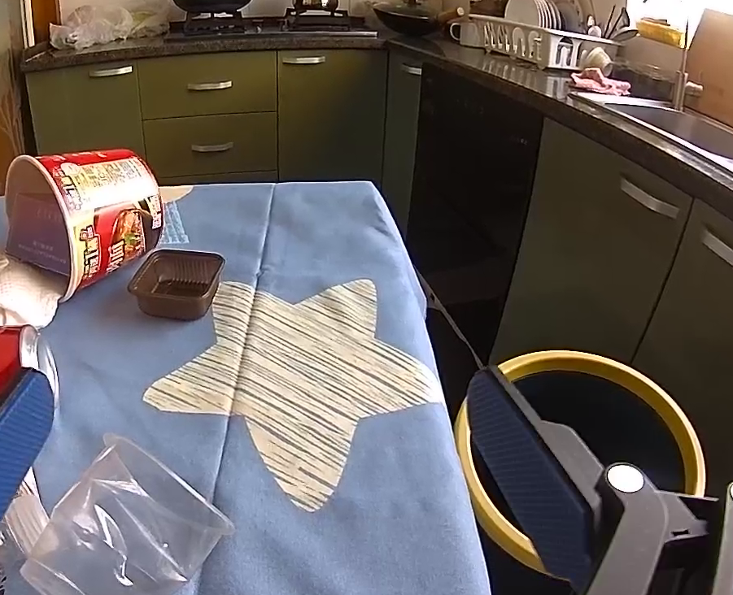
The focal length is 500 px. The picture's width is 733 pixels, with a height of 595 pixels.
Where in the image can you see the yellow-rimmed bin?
(633,417)

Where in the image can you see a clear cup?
(125,531)

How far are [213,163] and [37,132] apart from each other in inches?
25.44

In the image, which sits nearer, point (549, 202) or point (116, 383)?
point (116, 383)

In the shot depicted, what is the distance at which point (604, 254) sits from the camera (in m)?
0.825

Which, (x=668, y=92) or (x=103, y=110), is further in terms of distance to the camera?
(x=103, y=110)

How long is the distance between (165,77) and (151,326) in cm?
136.6

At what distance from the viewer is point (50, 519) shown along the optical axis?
8.53 inches

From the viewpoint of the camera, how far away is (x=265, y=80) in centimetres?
152.7

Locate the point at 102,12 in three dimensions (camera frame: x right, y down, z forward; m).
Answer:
(-0.961, -1.077, 1.475)

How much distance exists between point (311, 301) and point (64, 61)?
145.9cm

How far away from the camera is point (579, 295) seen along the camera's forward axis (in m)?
0.907

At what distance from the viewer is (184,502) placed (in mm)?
248

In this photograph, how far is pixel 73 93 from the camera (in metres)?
1.341

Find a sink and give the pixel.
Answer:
[695,124]

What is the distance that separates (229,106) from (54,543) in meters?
1.570

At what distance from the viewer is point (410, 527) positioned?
0.255 meters

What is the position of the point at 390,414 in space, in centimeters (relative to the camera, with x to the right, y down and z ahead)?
(1.8, 7.7, 32.4)

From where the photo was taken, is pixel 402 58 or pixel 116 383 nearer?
pixel 116 383

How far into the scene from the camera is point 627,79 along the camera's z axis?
112.7 cm
